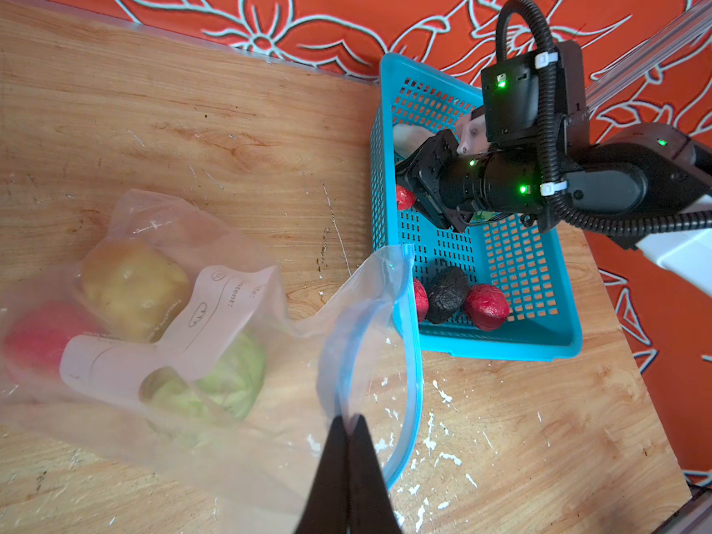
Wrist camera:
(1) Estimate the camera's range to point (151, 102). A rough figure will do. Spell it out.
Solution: three hundred forty-eight millimetres
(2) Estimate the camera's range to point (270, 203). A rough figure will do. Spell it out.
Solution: three hundred seventy-five millimetres
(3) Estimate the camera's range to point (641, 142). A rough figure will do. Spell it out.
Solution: two hundred eleven millimetres
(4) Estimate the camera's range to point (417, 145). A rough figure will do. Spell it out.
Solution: four hundred fifty-six millimetres
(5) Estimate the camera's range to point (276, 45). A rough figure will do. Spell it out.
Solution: four hundred fifty-five millimetres
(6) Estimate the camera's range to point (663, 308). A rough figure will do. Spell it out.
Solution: six hundred seventeen millimetres
